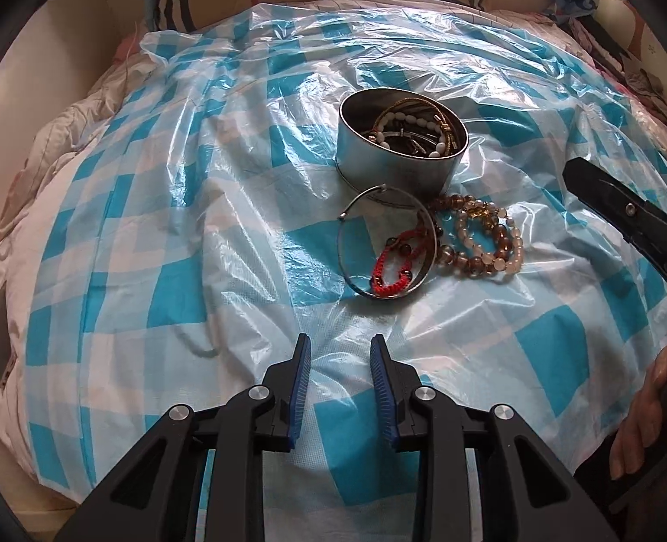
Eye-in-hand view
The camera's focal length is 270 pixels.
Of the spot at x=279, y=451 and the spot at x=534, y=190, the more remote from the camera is the spot at x=534, y=190.
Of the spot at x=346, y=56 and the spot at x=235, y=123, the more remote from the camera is the spot at x=346, y=56.
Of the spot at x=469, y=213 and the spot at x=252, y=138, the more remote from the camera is the spot at x=252, y=138.
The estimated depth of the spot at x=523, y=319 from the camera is 12.9 centimeters.
